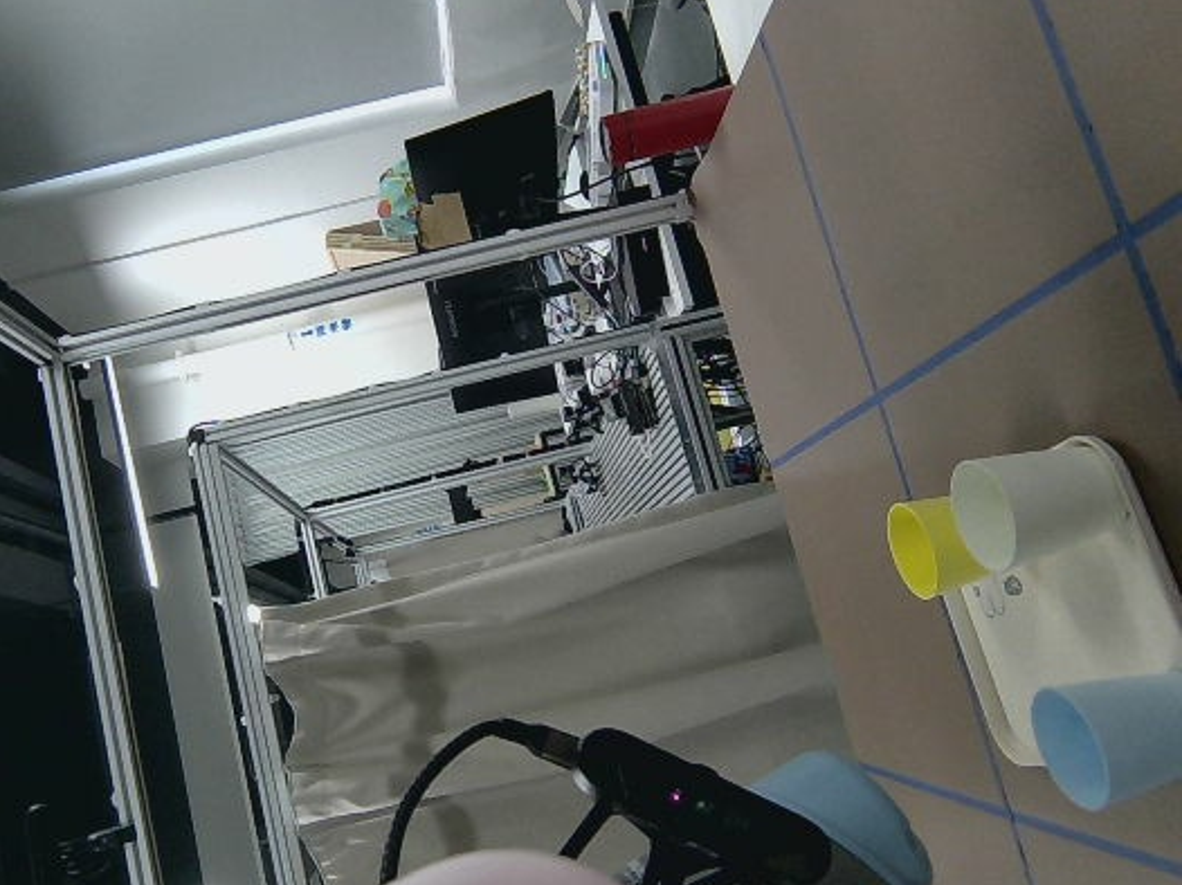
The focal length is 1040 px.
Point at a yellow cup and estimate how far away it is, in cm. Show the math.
Pixel: (935, 564)
Edge pixels: (908, 502), (950, 587)
Apparent span = √((950 − 908)² + (587 − 502)²) = 95 px
True span ≈ 6.9 cm
Distance from the camera = focal length × true span ÷ apparent span = 1040 × 6.9 ÷ 95 = 75.5 cm
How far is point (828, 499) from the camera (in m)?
1.206
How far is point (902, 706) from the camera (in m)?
1.128
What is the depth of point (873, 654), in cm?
118.6
